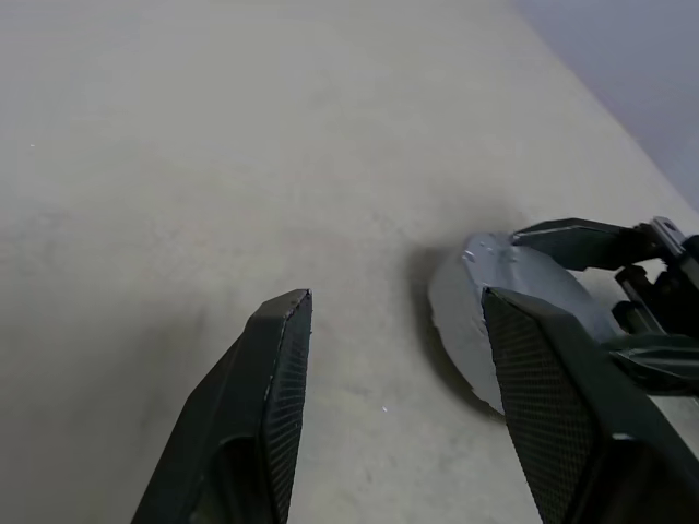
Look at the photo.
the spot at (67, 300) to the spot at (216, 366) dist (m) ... 0.089
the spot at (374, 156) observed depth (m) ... 0.244
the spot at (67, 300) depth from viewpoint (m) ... 0.131
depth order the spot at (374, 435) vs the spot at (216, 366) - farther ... spot at (374, 435)
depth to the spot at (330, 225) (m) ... 0.197
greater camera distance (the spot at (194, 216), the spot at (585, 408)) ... spot at (194, 216)
